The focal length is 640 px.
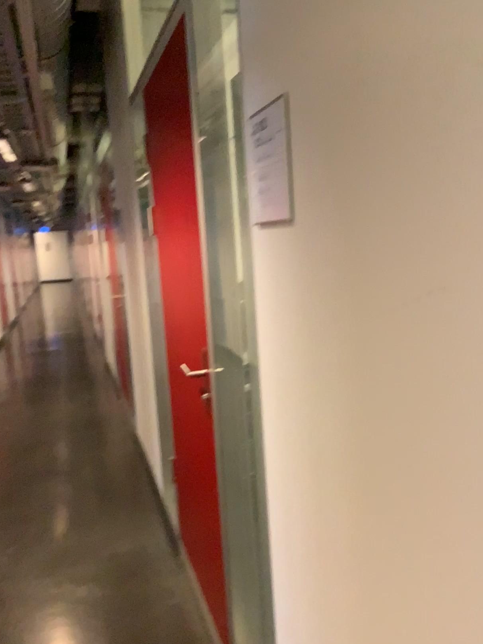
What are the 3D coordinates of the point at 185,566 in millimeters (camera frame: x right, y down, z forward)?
(-245, 1070, 2796)

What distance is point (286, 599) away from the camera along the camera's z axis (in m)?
1.40

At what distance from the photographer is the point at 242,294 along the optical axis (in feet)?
6.00

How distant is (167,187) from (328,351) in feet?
5.03

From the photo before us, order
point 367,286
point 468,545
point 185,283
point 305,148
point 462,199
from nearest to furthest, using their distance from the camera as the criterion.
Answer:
point 462,199
point 468,545
point 367,286
point 305,148
point 185,283

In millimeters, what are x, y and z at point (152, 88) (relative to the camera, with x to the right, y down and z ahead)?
(-336, -882, 2418)

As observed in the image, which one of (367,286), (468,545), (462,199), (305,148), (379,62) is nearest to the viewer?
(462,199)

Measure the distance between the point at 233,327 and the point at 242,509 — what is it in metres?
0.56

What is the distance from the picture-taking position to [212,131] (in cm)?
177

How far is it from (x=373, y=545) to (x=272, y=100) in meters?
0.77

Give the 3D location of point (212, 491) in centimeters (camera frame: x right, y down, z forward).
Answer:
(-10, 56, 211)

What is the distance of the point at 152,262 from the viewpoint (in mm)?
3111

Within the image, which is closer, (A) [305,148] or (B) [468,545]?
(B) [468,545]

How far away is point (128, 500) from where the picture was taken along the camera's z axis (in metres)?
3.68

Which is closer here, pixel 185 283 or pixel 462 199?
pixel 462 199

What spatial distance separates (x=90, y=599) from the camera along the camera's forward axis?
8.73ft

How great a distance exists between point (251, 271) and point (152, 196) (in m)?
1.16

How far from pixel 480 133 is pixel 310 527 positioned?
0.81 metres

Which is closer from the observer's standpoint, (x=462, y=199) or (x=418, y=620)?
(x=462, y=199)

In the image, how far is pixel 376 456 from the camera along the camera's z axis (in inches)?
35.0

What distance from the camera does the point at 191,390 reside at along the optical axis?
2.26 meters

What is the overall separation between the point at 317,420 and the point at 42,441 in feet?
13.6

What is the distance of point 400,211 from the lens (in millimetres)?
758
